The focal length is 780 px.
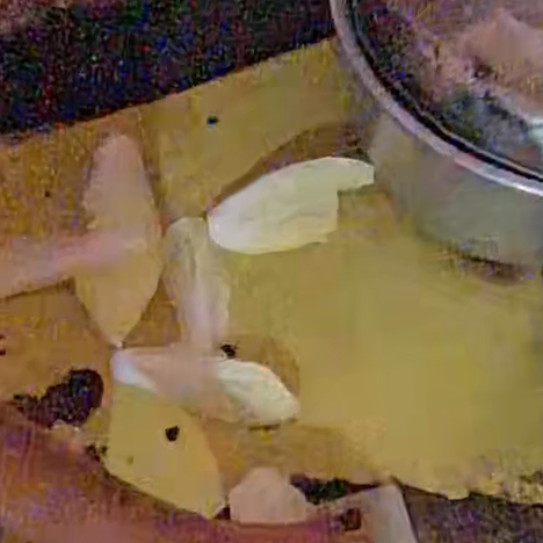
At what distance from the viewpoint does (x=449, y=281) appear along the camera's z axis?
0.712 m

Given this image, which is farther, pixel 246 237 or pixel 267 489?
pixel 246 237

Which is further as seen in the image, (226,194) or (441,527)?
(226,194)

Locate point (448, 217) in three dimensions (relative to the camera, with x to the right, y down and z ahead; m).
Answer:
(0.160, -0.050, 0.706)

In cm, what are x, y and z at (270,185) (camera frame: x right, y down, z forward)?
(-0.1, -8.1, 72.1)

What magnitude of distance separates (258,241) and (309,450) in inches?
7.60

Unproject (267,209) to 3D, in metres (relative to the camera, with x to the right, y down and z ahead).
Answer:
(-0.004, -0.058, 0.725)

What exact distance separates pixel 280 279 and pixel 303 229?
0.051m

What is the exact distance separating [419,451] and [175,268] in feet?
0.881

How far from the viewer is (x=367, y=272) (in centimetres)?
71.9

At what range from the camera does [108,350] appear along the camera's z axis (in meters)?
0.700

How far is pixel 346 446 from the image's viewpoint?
2.189 feet

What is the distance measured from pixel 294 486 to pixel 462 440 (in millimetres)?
147

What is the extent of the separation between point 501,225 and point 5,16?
478mm

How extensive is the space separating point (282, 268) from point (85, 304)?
0.597ft

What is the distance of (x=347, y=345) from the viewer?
0.707 meters

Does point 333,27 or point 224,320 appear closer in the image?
point 333,27

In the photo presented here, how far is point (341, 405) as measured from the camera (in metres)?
0.686

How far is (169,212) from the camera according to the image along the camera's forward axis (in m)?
0.738

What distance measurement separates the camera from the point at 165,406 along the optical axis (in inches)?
27.13

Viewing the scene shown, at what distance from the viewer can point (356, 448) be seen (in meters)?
0.667
